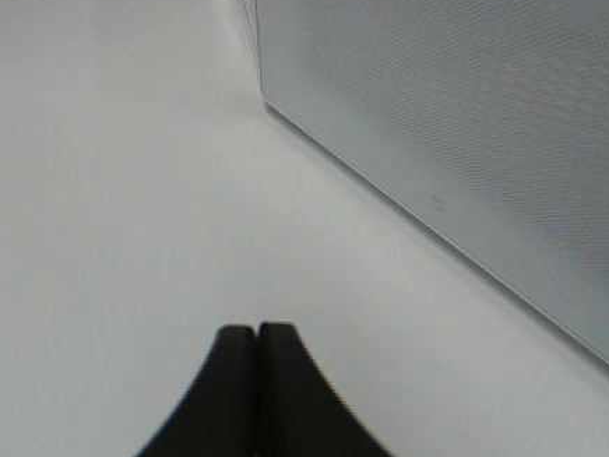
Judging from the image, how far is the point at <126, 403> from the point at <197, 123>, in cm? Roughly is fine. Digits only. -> 23
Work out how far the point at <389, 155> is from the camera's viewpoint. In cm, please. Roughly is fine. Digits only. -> 44
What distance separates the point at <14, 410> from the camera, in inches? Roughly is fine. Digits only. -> 15
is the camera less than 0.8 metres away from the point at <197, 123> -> yes
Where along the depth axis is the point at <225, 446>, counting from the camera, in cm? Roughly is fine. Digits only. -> 8
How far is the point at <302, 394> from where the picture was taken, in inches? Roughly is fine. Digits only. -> 4
